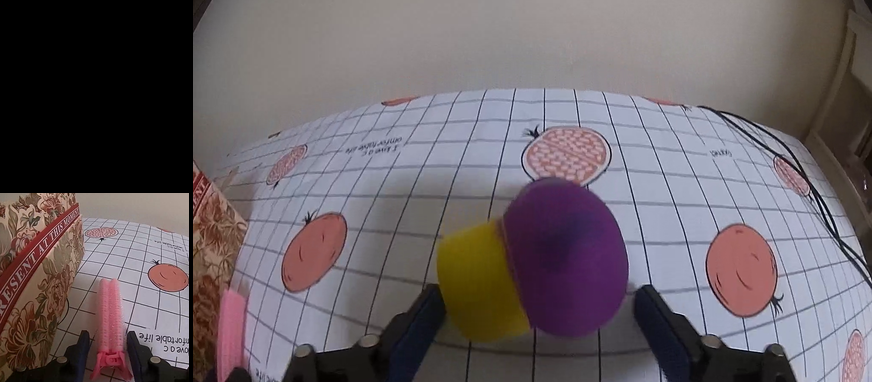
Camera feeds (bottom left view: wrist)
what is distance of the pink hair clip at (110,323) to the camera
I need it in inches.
4.1 in
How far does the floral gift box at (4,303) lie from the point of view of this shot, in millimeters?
62 mm
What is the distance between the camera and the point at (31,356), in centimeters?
8.4 cm
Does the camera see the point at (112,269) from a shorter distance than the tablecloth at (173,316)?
no
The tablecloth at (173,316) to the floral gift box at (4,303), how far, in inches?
6.4 in
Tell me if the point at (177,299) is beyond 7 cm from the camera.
yes
